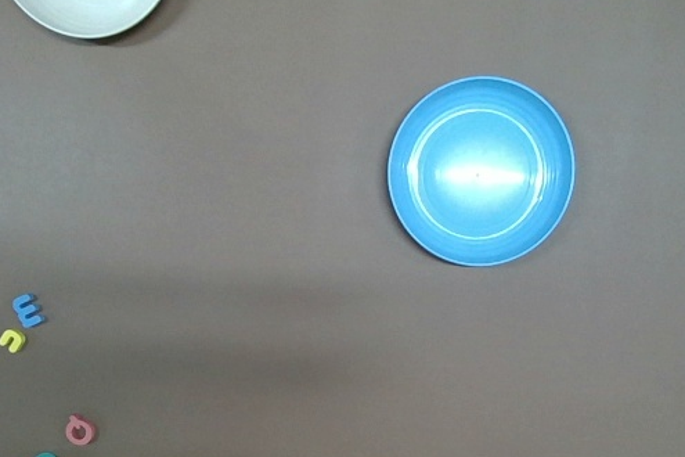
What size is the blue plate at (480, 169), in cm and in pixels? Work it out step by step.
Real size ≈ 19.5 cm
Edges: (438, 256), (523, 86)
Size in pixels = √((523 − 438)² + (256 − 86)²) = 190 px
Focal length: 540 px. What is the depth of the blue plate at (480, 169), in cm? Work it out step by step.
Distance from the camera = focal length × real size ÷ size in pixels = 540 × 19.5 ÷ 190 = 55.4 cm
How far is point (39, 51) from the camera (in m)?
0.587
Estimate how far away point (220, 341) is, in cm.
62.4
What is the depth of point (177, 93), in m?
0.587
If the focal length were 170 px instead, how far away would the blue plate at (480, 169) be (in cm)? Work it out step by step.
Distance from the camera = focal length × real size ÷ size in pixels = 170 × 19.5 ÷ 190 = 17.4 cm
